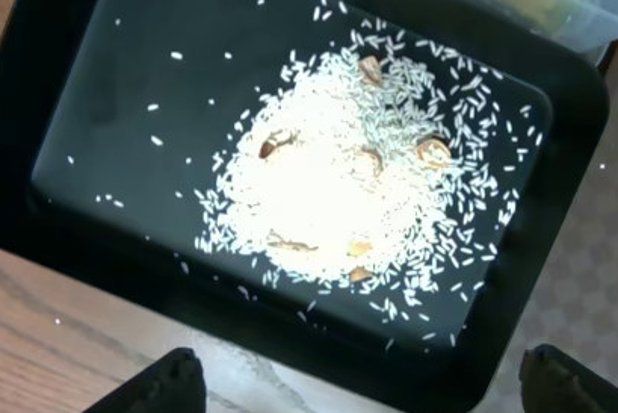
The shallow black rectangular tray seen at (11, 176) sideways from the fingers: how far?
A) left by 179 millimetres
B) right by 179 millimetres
A
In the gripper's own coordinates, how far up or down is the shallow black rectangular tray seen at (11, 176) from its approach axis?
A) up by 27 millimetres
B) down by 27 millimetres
B
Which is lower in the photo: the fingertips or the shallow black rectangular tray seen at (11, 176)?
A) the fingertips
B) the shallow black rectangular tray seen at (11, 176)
A
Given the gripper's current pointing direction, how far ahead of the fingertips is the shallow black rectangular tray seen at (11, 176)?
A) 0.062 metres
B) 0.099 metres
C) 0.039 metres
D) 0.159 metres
D
